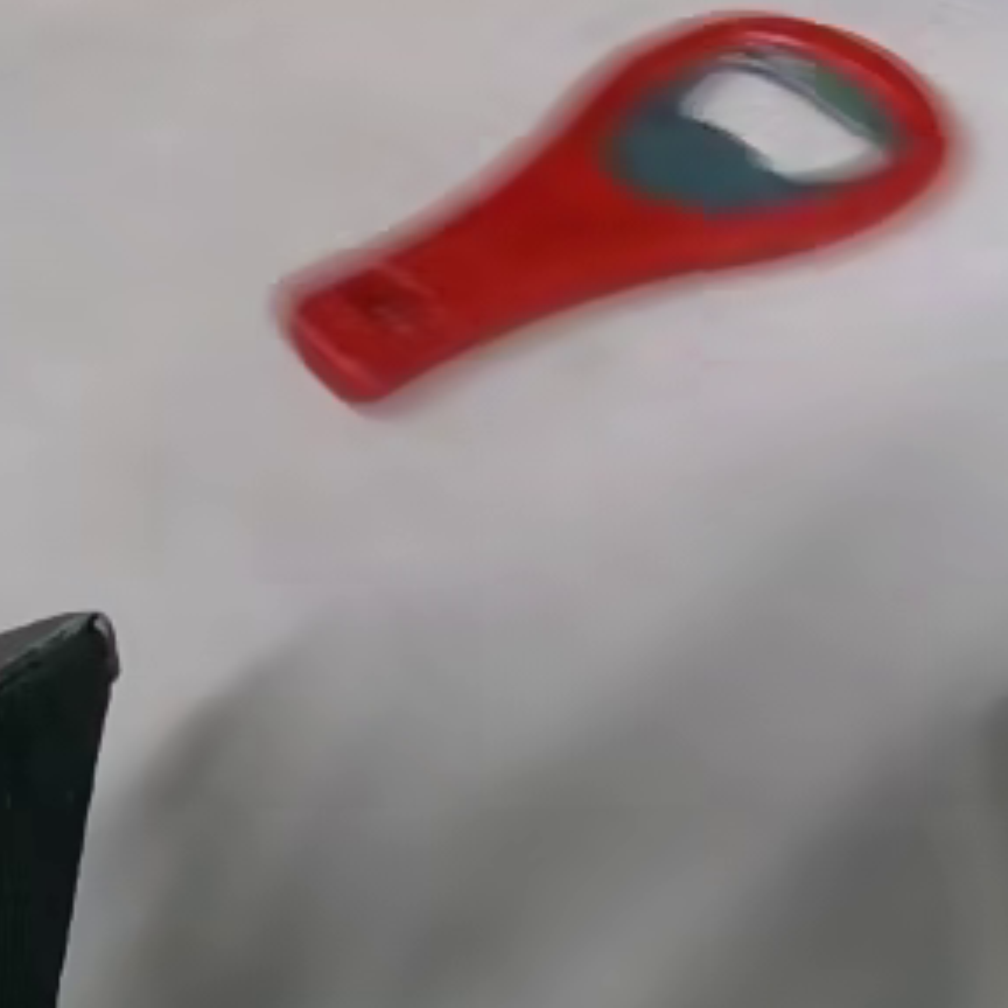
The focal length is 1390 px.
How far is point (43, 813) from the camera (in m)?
0.09
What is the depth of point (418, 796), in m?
0.13
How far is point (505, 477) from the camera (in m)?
0.15
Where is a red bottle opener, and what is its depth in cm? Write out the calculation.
Location: (631, 194)
Opposite edges: (285, 296), (918, 79)
Apparent span = sqrt((918 - 285)**2 + (296 - 79)**2) = 669 px
Real span ~ 8.6 cm
Distance from the camera = focal length * real span / apparent span = 1390 * 8.6 / 669 = 17.9 cm
